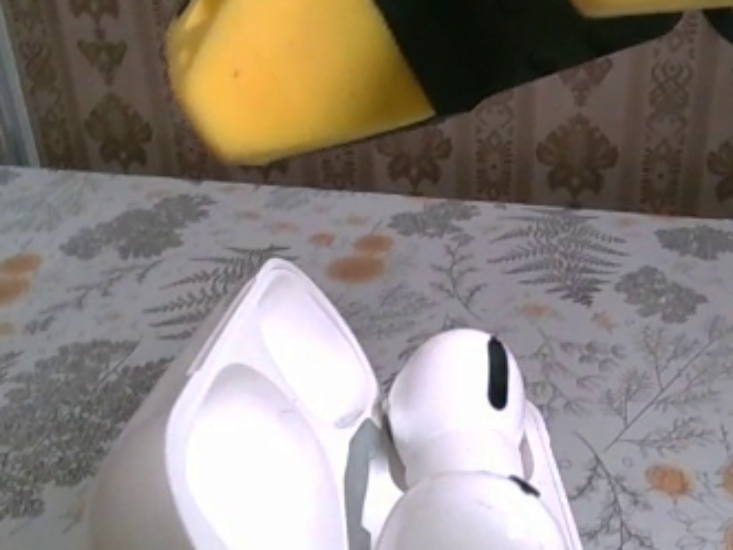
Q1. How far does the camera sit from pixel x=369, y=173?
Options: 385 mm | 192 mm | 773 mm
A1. 773 mm

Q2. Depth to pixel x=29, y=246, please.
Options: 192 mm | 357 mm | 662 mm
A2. 662 mm

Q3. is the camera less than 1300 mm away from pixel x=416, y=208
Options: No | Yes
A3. Yes

